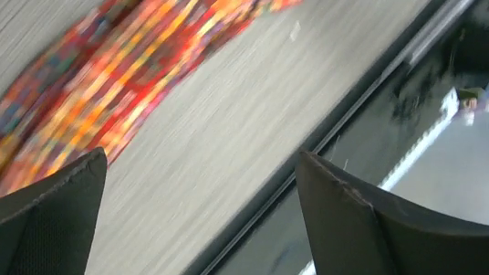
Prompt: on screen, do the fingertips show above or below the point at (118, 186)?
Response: Above.

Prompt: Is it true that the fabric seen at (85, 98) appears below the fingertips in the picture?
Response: No.

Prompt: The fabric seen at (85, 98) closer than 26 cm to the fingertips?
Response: Yes.

